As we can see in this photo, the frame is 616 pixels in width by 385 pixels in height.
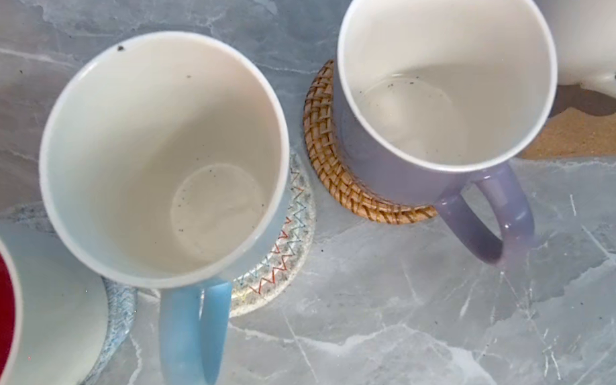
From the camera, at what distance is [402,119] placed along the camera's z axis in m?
0.260

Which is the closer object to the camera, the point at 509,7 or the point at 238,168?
the point at 509,7

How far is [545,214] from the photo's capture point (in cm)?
26.0

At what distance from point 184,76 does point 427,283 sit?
163 mm

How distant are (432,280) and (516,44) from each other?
121 mm

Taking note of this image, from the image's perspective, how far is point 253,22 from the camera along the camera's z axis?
28.8 centimetres

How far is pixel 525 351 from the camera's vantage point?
242mm

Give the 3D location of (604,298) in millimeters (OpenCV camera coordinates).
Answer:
(164, 55, 249)

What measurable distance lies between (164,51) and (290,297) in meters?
0.137

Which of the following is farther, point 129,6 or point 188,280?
point 129,6

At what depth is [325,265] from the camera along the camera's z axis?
0.252 metres

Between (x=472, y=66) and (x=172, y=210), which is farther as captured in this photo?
(x=172, y=210)

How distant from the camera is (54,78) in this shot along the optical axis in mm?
278

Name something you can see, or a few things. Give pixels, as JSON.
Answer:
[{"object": "coasters", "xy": [327, 139]}, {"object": "blue cup", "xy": [166, 154]}]

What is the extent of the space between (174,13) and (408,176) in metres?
0.193

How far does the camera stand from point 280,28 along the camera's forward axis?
11.31 inches

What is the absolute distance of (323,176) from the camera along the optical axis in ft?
0.849

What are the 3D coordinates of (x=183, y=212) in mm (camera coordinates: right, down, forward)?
(-70, 11, 253)
